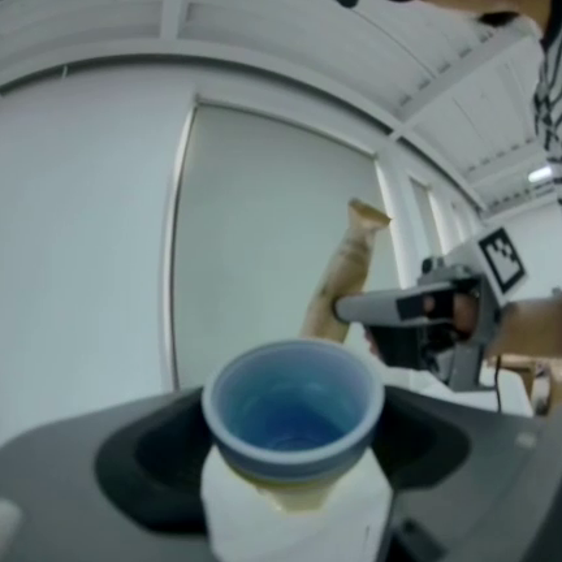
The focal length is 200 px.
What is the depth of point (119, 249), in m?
0.533
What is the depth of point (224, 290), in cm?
82.8
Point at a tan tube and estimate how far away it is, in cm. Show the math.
Pixel: (345, 276)
Endpoints: (327, 267), (365, 282)
Span in pixels = √((365 - 327)² + (282 - 267)²) = 41 px
Actual span ≈ 3.8 cm
Distance from the camera = focal length · actual span / span in pixels = 200 · 3.8 / 41 = 18.5 cm
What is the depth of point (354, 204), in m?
0.163
